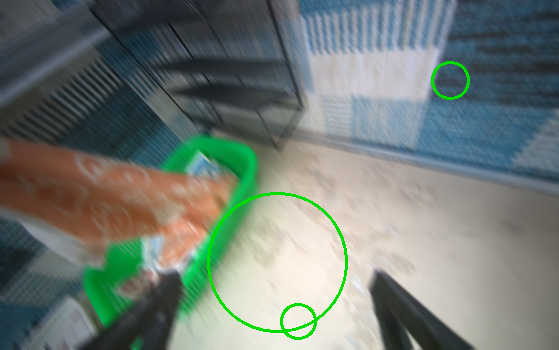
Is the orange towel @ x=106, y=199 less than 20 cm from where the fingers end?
Nope
